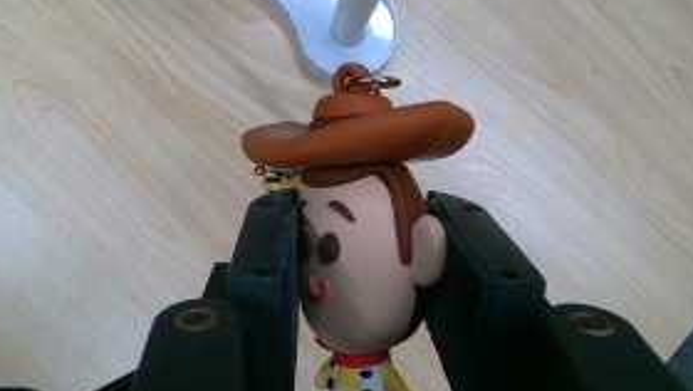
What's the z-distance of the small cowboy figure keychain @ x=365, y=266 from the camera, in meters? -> The camera is 0.094 meters from the small cowboy figure keychain @ x=365, y=266.
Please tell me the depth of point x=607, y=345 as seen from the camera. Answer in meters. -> The depth is 0.068 meters.
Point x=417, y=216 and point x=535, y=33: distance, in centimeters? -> About 28.8 centimeters, straight-line.
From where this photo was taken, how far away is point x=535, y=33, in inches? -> Roughly 13.5 inches from the viewpoint.
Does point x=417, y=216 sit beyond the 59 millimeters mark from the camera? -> Yes
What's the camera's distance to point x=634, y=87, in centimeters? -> 35.1 centimeters or so.
